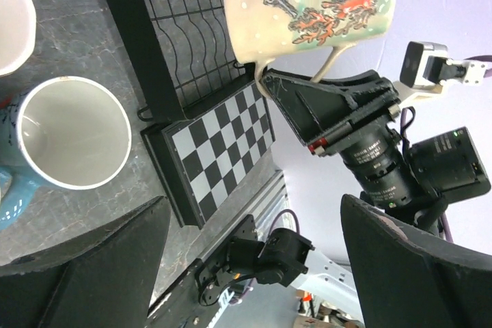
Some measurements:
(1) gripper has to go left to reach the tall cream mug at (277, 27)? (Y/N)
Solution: N
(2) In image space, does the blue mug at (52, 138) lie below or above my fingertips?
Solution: above
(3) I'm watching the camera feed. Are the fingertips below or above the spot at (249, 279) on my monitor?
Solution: above
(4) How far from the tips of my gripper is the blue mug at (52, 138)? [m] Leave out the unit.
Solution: 0.235
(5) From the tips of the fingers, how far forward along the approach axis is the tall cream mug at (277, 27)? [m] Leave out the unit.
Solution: 0.170
